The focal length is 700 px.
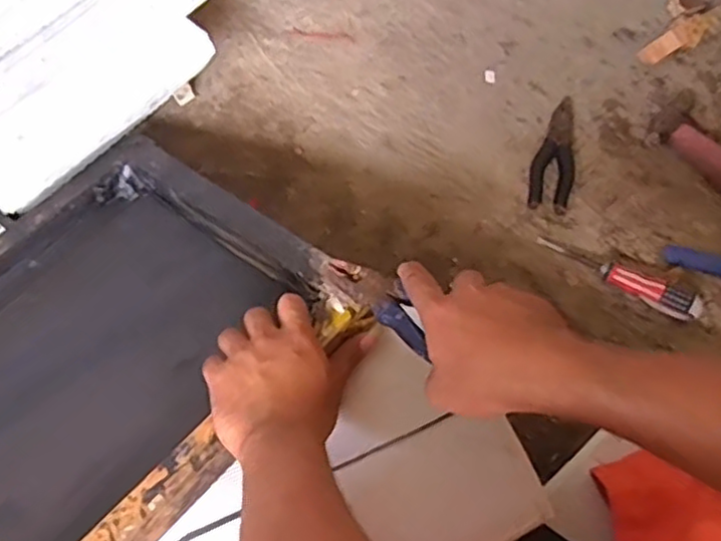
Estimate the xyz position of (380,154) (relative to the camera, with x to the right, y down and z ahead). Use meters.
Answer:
(0.022, -0.130, 0.797)

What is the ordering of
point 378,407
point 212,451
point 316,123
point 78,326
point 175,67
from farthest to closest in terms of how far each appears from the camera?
point 316,123, point 175,67, point 78,326, point 378,407, point 212,451

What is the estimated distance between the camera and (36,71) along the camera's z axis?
0.597m

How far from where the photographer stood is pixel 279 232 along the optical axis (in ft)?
2.059

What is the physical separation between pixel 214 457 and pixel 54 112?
1.228 ft

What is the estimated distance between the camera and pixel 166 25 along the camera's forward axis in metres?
0.692

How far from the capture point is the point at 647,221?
783 millimetres

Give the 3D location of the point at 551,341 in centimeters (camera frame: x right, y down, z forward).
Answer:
(11.9, 4.5, 43.6)

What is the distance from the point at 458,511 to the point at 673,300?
34.3cm

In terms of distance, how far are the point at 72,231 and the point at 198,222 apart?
0.412 feet

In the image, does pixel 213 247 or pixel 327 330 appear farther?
pixel 213 247

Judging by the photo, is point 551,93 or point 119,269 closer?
point 119,269

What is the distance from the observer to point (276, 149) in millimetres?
787

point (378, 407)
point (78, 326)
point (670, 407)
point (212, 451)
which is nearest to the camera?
point (670, 407)

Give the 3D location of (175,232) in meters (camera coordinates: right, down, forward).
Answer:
(-0.183, -0.036, 0.688)

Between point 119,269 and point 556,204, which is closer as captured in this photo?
point 119,269

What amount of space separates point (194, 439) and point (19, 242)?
29.9 cm

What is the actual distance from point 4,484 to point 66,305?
17.2 cm

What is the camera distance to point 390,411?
563 millimetres

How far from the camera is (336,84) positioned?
2.692 ft

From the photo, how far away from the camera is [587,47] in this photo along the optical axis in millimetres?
858

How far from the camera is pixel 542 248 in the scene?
76.3cm

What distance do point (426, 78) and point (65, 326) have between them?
48.9 centimetres
